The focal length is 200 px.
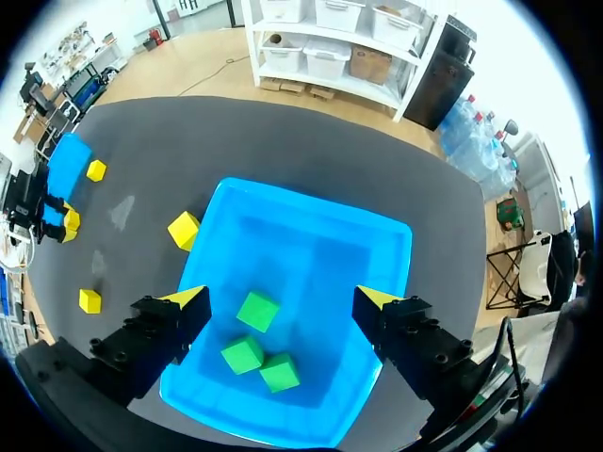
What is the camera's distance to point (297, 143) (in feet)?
0.844

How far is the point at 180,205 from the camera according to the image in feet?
0.768

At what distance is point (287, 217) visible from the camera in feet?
0.621

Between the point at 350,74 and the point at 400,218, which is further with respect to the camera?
the point at 350,74

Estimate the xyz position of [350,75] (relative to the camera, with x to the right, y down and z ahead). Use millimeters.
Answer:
(439, -1037, 1109)

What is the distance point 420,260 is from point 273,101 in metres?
1.398

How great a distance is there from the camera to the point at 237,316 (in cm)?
15.9

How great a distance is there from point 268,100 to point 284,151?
1.264 m

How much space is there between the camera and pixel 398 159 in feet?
0.816

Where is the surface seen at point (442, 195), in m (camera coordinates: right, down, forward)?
(0.226, -0.036, 0.231)

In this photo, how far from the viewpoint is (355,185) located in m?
0.236

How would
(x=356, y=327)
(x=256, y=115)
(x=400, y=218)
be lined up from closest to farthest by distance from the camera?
(x=356, y=327) → (x=400, y=218) → (x=256, y=115)

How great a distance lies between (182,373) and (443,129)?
5.888 ft

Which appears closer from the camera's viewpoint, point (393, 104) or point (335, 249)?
point (335, 249)

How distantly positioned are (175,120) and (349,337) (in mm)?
423

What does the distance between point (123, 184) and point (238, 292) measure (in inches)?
10.86

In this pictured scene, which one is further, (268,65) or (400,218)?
(268,65)

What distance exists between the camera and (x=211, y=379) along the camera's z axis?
0.163 metres

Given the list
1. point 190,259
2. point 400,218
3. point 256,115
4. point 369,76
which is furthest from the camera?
point 369,76

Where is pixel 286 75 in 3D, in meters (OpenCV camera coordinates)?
(-0.021, -1.013, 1.135)

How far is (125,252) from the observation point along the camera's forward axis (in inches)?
8.48

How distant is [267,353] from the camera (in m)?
0.176

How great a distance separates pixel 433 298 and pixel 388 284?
0.383ft
